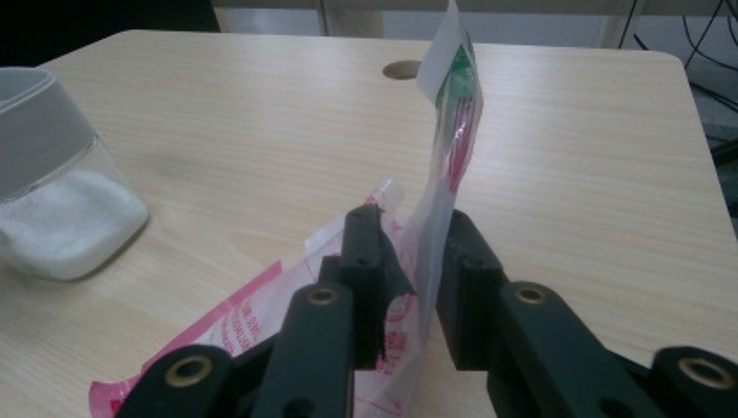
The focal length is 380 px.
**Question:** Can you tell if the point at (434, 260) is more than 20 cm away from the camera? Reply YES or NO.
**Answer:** NO.

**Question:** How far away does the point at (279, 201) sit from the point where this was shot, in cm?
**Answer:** Approximately 27 cm.

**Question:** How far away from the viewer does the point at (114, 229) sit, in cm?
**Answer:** Approximately 24 cm.

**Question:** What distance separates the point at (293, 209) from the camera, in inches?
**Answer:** Approximately 10 in.

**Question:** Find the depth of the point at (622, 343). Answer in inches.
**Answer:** Approximately 7 in.

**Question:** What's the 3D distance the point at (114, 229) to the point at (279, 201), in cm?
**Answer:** Approximately 10 cm.

